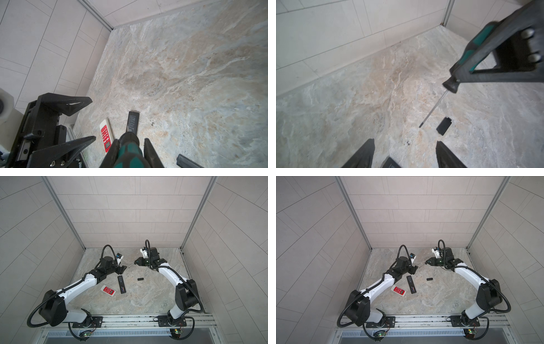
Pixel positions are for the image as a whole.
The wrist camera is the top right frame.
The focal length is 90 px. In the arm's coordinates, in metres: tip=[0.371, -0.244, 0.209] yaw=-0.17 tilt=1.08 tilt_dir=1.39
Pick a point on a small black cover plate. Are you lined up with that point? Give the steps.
Small black cover plate: pixel (444, 126)
Spot straight below the gripper: (403, 154)
Gap right in the image ≈ 0.132 m
Gap up in the image ≈ 0.069 m
Image right, in the arm's axes = (cos(yaw), sin(yaw)) = (cos(-0.17), sin(-0.17)) = (0.986, -0.169)
Image up, in the arm's axes = (-sin(yaw), cos(yaw)) = (0.169, 0.986)
Move = gap right × image right + gap up × image up = 0.132 × (0.986, -0.169) + 0.069 × (0.169, 0.986) = (0.142, 0.046) m
New position = tip + move = (0.371, -0.244) + (0.142, 0.046) = (0.513, -0.198) m
Distance to move = √(0.142² + 0.046²) = 0.149 m
Lined up (within 0.02 m)? 0.149 ≥ 0.02, so no
